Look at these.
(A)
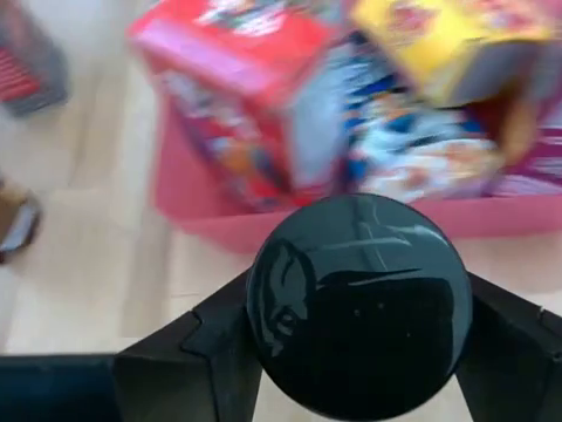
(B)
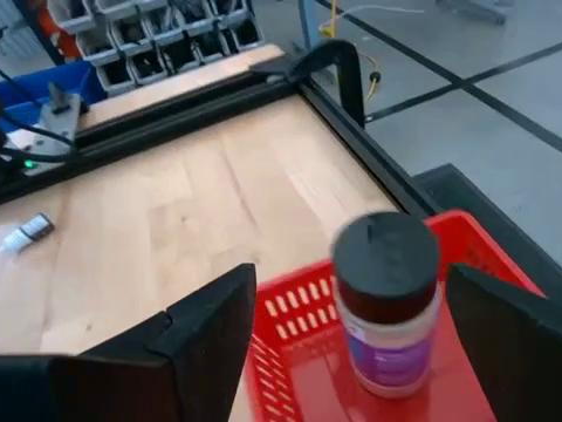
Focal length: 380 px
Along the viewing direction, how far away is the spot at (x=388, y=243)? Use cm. 14.8 cm
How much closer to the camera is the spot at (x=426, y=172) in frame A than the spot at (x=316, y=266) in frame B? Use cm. 3.1 cm
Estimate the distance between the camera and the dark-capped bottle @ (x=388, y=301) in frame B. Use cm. 13.7 cm
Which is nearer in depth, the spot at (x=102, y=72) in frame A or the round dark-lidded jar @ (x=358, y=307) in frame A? the round dark-lidded jar @ (x=358, y=307) in frame A
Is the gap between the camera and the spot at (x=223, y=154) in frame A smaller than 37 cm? yes
